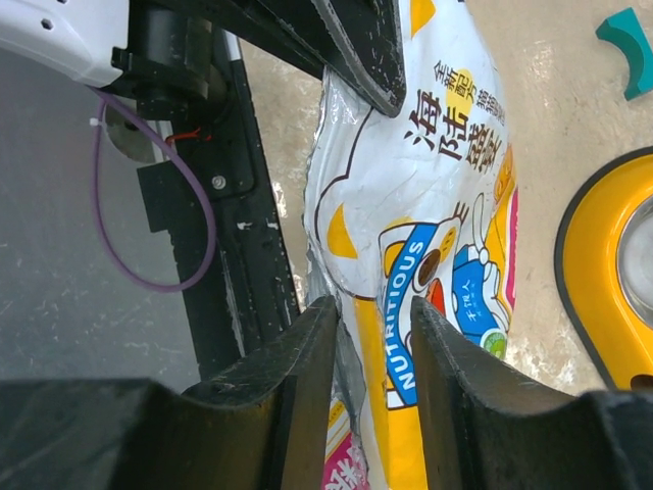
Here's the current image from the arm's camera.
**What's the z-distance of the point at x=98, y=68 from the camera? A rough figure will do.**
About 30 cm

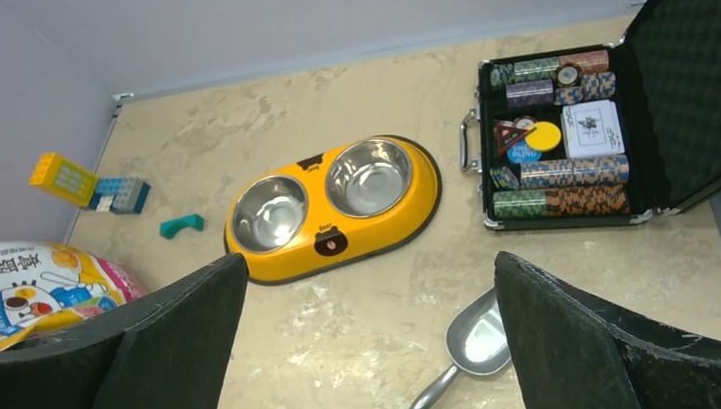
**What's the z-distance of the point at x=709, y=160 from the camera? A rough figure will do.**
About 47 cm

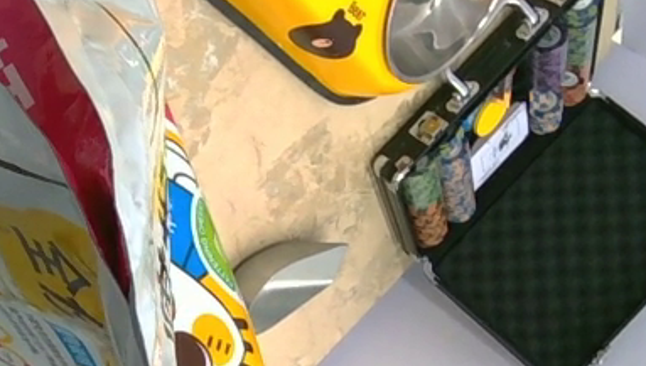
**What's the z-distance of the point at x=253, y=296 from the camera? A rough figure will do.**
About 63 cm

